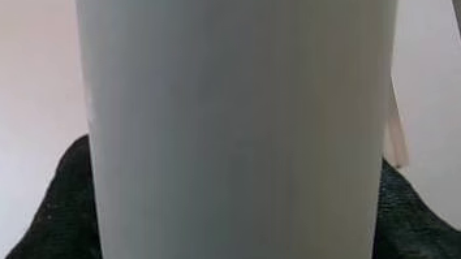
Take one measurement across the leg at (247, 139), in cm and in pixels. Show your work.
Physical size: about 3.3 cm
Edges: (90, 139), (382, 139)
Size in pixels = 382 - 90 = 292 px
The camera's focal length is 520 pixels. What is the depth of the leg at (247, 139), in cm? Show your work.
Distance from the camera = focal length * physical size / size in pixels = 520 * 3.3 / 292 = 5.9 cm
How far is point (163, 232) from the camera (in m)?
0.055
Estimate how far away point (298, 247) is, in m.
0.055
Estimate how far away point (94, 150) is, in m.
0.060
